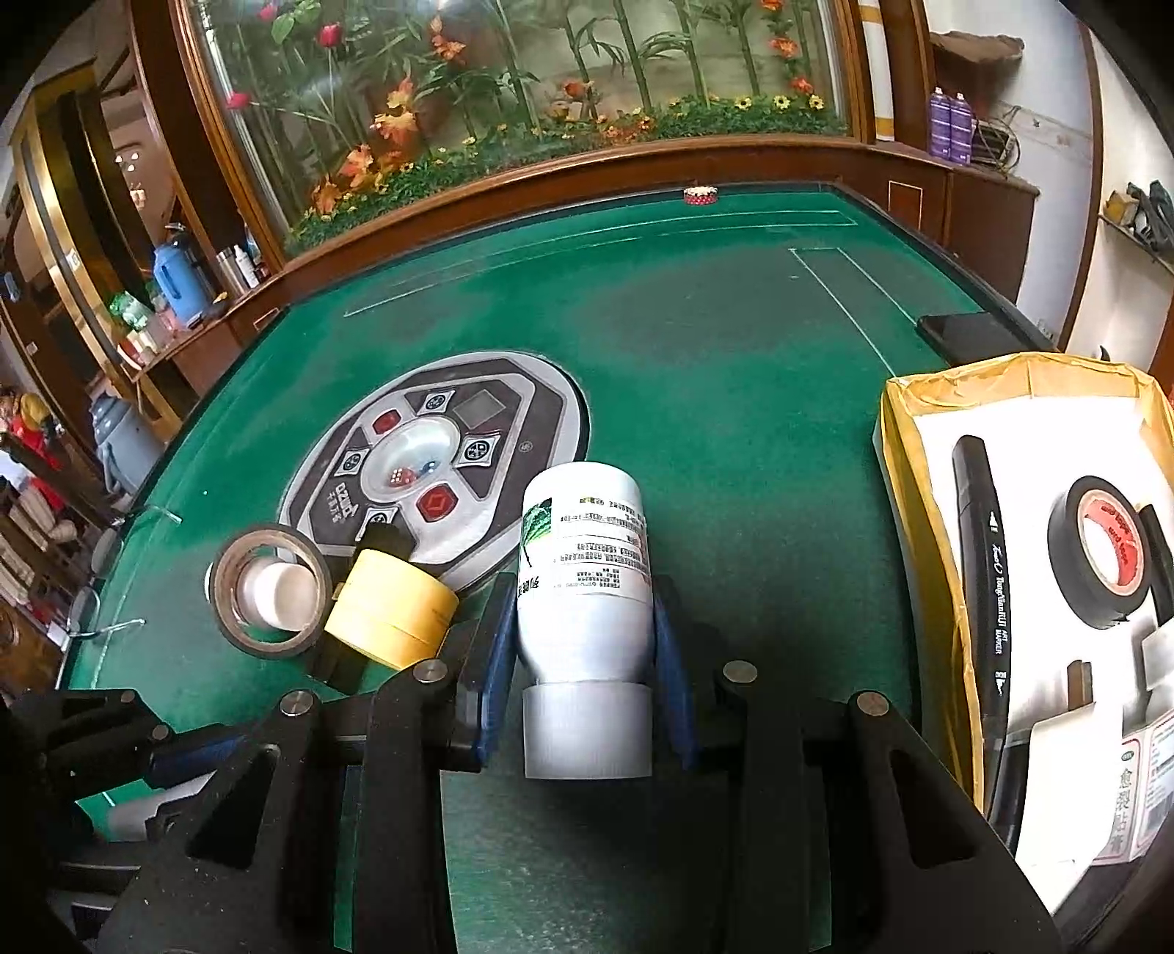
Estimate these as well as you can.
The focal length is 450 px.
**Question:** Assuming they are the same real size, which would fill less of this camera's frame, the white plastic bottle at column 584, row 573 or the round dice console?
**Answer:** the round dice console

**Question:** Applying a synthetic depth-of-field filter focused right near the lens, which would lose more detail, the round dice console or the white plastic bottle at column 584, row 573?
**Answer:** the round dice console

